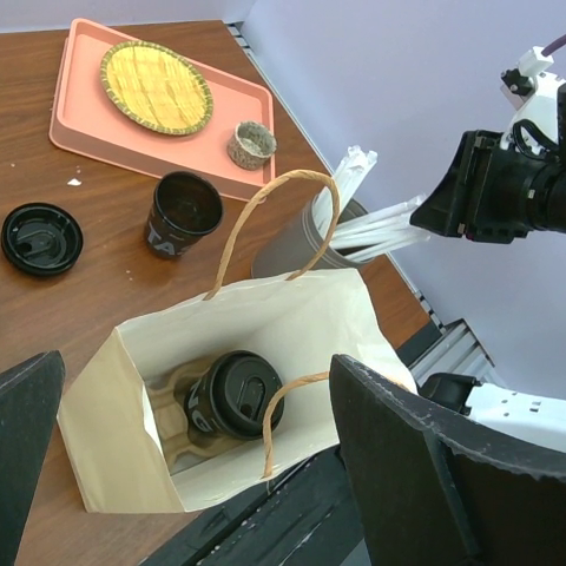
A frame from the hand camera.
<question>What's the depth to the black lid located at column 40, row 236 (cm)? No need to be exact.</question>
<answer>54 centimetres</answer>
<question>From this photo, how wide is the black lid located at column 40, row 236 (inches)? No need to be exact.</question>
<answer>3 inches</answer>
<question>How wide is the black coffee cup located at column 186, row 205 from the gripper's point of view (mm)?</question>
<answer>85 millimetres</answer>
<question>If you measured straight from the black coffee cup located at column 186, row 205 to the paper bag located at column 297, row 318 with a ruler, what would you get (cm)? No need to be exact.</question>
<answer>24 centimetres</answer>
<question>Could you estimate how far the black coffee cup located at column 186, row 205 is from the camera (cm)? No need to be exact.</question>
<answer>59 centimetres</answer>
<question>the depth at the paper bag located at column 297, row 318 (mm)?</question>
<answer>434 millimetres</answer>
